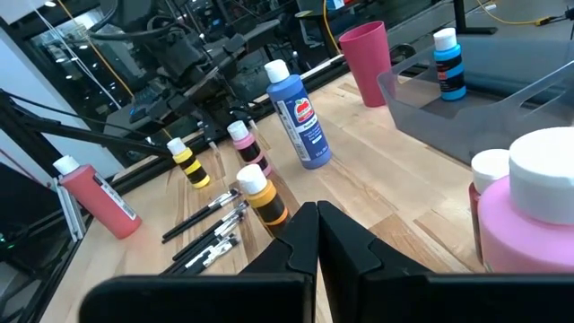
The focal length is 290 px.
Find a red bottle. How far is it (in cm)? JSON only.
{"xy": [82, 180], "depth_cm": 45.7}
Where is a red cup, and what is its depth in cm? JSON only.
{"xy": [363, 40], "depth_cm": 46.0}
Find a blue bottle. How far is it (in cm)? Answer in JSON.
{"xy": [285, 90], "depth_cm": 38.4}
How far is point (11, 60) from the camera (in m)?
2.769
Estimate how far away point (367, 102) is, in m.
0.540
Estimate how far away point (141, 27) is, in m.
0.364
